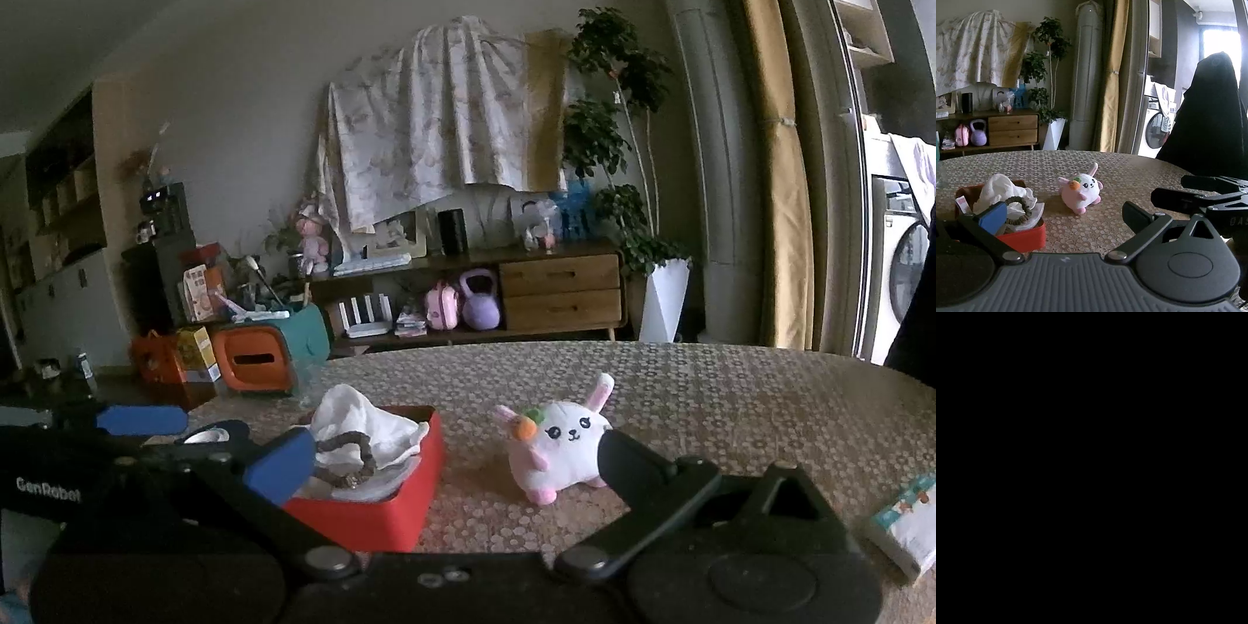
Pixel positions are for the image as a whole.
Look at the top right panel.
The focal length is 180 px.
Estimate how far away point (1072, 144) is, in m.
2.117
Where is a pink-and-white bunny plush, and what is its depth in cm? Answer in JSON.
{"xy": [1082, 192], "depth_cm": 43.2}
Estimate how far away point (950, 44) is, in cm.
129.5
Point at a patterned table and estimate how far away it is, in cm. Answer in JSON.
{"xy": [1126, 168], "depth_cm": 73.1}
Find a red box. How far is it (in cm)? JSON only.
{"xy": [1028, 238], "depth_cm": 31.1}
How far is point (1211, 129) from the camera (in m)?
0.727
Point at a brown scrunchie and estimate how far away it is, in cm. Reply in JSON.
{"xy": [1021, 211], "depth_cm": 31.9}
